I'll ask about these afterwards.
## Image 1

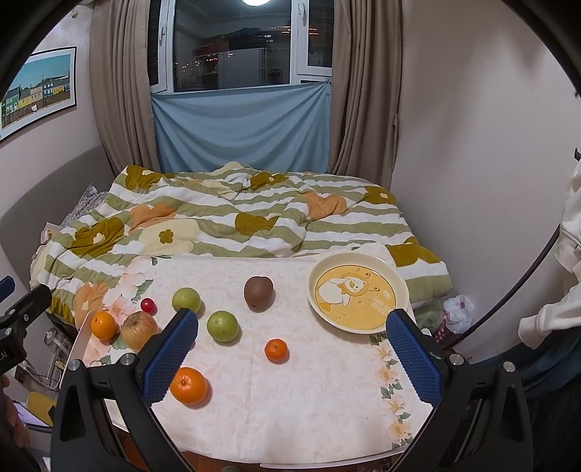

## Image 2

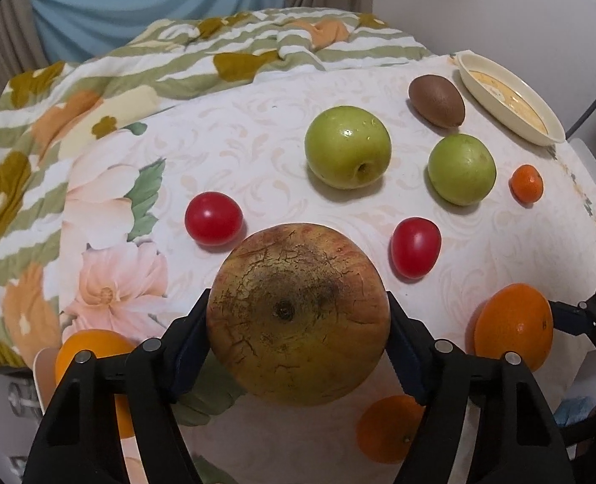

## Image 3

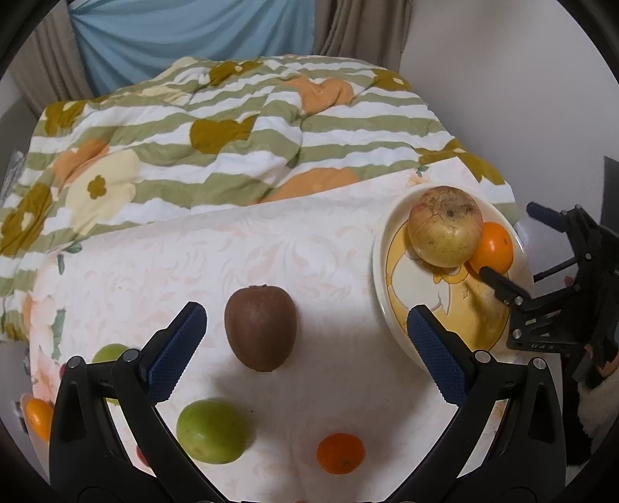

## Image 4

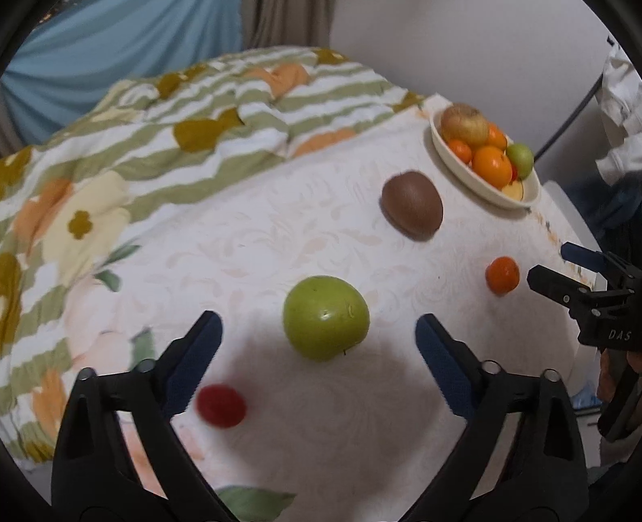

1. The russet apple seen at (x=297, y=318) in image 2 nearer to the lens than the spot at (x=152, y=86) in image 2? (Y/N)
Y
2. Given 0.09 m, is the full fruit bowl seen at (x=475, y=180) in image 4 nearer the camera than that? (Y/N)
N
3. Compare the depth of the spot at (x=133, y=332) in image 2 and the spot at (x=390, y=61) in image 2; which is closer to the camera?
The spot at (x=133, y=332) in image 2
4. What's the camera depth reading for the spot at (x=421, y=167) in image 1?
0.988 m
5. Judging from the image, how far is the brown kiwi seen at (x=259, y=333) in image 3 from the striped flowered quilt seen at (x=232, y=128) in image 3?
0.526 m
